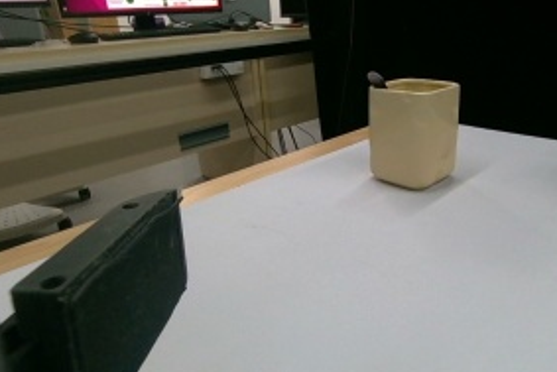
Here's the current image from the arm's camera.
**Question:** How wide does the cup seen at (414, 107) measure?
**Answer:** It measures about 10cm.

